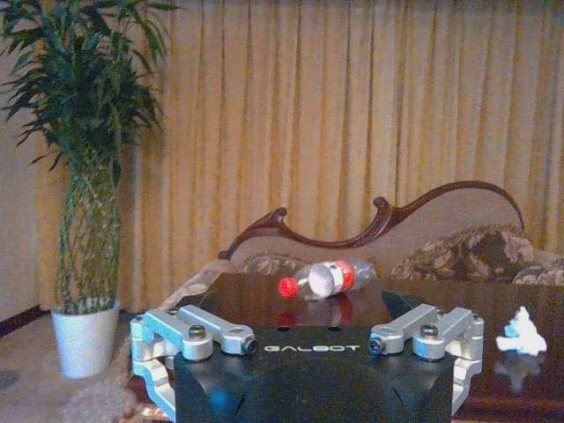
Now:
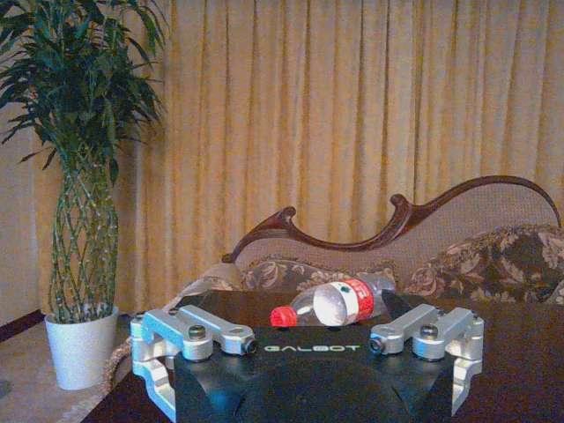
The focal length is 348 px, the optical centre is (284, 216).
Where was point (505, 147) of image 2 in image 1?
[478, 155]
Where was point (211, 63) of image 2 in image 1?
[208, 73]
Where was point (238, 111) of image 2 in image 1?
[232, 118]
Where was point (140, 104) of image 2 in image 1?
[142, 110]
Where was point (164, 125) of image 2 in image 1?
[163, 130]
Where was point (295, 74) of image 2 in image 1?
[286, 84]
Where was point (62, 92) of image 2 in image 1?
[72, 100]
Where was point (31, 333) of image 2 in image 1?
[30, 328]
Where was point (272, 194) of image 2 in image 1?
[264, 196]
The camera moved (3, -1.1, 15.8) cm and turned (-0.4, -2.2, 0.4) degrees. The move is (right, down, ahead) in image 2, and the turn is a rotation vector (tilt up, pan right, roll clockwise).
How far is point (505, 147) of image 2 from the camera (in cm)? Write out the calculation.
Same point in image 1: (478, 155)
Lens distortion: small
Corrected for the turn = (478, 155) rotated by (0.4, 2.2, -0.4) degrees = (496, 150)
Disparity in x = 496 − 505 = -9 px, too small to triangulate
Estimated depth ≈ 224.3 cm
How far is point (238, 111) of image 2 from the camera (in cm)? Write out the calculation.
Same point in image 1: (232, 118)
Lens distortion: small
Corrected for the turn = (232, 118) rotated by (0.4, 2.2, -0.4) degrees = (245, 116)
Disparity in x = 245 − 238 = 7 px, too small to triangulate
Estimated depth ≈ 229.5 cm
